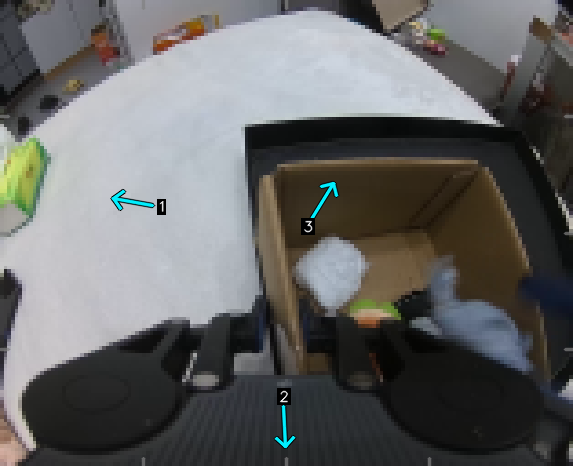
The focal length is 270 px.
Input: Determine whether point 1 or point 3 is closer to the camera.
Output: Should be point 3.
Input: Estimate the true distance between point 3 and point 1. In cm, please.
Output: approx 25 cm
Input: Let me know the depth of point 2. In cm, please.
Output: About 4 cm.
